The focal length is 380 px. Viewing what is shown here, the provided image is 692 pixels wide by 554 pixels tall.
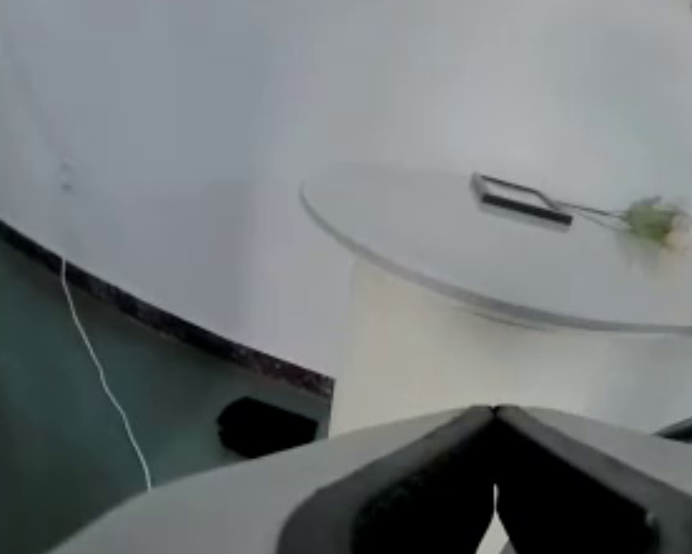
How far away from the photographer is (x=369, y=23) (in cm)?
76.2

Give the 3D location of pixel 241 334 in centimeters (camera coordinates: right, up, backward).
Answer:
(-31.5, -17.4, -120.9)

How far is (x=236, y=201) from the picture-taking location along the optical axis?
1046 mm

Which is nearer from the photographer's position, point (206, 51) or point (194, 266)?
point (206, 51)

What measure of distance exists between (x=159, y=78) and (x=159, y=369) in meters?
0.836

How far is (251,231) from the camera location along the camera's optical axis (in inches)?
41.79

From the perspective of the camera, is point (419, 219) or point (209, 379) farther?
point (209, 379)

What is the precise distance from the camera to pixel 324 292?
1047 mm

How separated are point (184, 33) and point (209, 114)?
23.9cm

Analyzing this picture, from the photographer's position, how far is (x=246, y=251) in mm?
1090

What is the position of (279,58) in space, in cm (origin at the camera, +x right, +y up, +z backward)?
(-18.9, 51.5, -86.8)

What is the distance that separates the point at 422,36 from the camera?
0.729m

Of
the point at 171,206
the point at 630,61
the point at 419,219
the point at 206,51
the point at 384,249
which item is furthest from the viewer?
the point at 171,206

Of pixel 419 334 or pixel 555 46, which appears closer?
pixel 419 334

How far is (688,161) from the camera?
593mm

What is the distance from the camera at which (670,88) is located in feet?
1.820

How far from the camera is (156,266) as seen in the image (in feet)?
4.078

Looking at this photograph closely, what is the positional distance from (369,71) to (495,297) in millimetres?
734

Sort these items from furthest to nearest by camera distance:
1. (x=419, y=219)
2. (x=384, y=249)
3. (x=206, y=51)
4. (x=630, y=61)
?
(x=206, y=51) > (x=630, y=61) > (x=419, y=219) > (x=384, y=249)

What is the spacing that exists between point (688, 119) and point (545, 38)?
0.391 m

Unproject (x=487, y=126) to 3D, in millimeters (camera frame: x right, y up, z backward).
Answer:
(296, 333, -747)

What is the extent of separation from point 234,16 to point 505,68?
69.7 cm

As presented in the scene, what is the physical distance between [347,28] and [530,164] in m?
0.531
